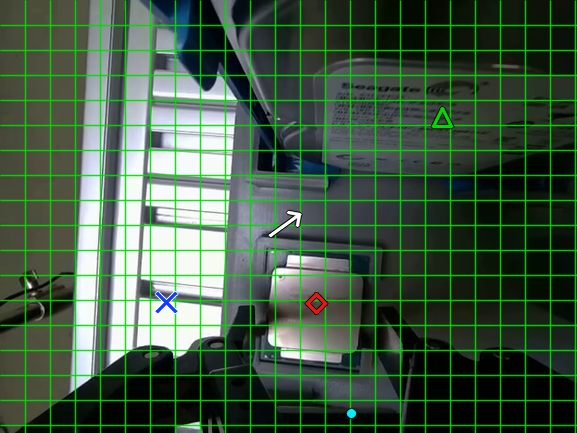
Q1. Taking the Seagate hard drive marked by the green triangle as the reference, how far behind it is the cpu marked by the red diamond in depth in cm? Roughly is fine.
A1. 9 centimetres.

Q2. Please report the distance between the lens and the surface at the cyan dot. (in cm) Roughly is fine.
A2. 8 centimetres.

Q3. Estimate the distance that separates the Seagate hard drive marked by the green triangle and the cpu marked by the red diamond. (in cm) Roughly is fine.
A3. 11 centimetres.

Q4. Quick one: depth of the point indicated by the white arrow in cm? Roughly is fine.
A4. 17 centimetres.

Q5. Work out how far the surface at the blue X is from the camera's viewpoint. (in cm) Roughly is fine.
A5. 19 centimetres.

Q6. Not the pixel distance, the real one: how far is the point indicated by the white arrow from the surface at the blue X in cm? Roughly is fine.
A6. 9 centimetres.

